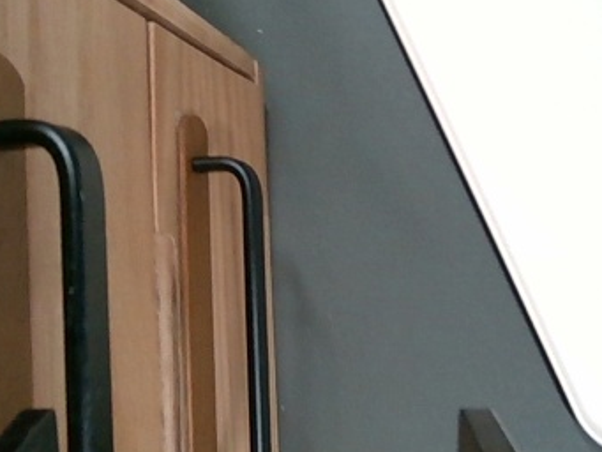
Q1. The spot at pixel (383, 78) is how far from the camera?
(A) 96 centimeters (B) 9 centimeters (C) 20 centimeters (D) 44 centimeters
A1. D

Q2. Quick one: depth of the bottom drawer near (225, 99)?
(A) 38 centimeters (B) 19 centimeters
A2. A

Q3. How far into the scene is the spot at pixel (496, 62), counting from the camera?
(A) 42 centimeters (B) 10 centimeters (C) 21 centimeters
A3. A

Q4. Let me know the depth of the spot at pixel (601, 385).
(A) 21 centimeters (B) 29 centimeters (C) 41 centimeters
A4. C

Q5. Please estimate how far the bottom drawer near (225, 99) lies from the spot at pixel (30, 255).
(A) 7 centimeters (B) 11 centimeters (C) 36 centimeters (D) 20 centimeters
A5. D

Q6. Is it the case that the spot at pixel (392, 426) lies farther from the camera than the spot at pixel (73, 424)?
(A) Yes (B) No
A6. A

